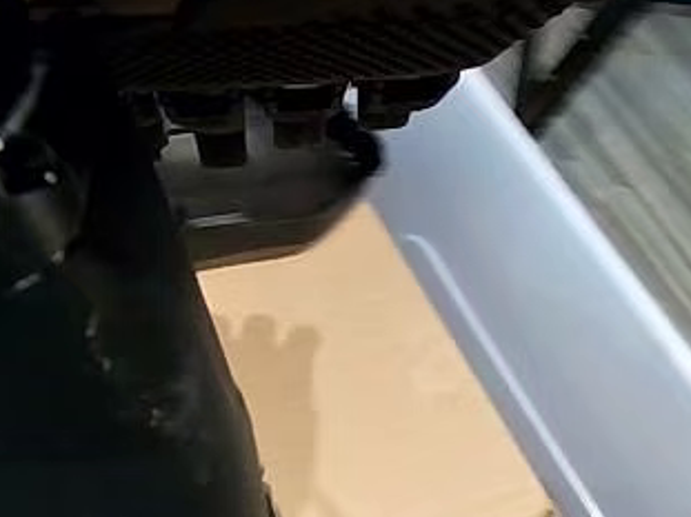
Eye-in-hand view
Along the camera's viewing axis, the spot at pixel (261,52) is 7.1 centimeters out.
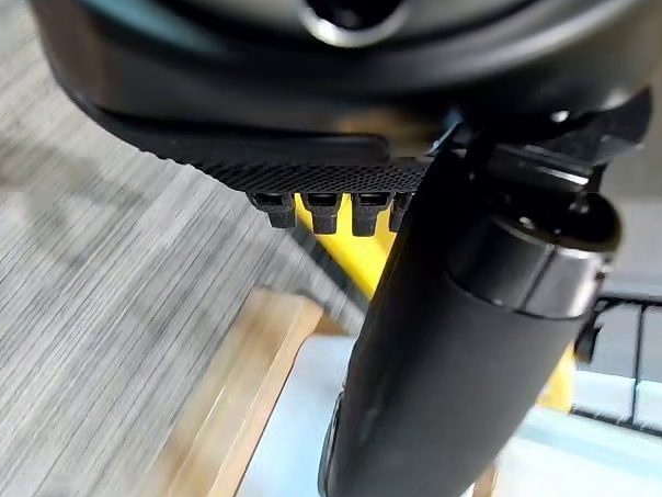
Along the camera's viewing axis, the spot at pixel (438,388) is 5.9 centimeters out.
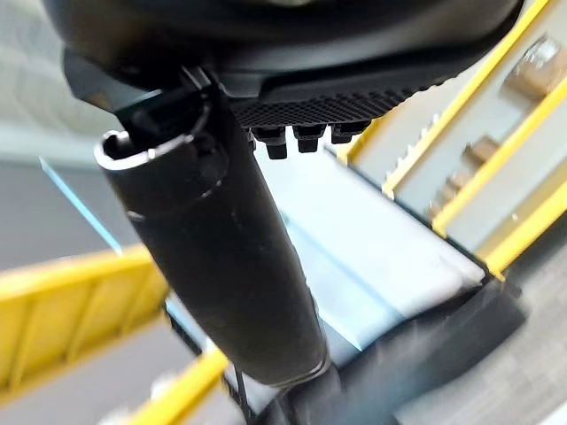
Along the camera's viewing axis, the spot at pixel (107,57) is 5.0 centimeters out.
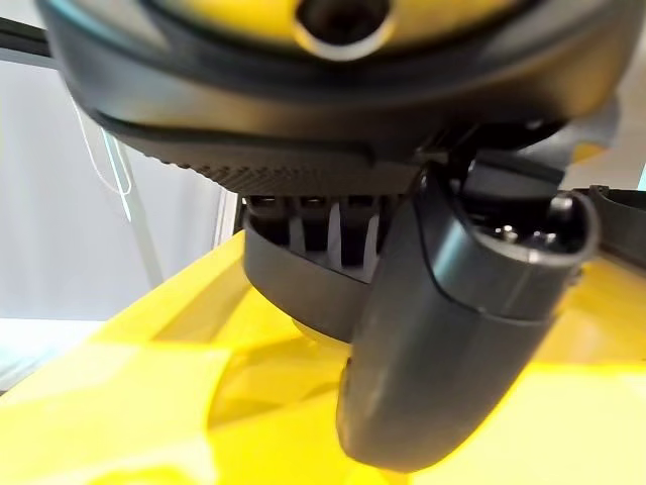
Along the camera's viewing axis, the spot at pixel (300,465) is 7.7 centimeters out.
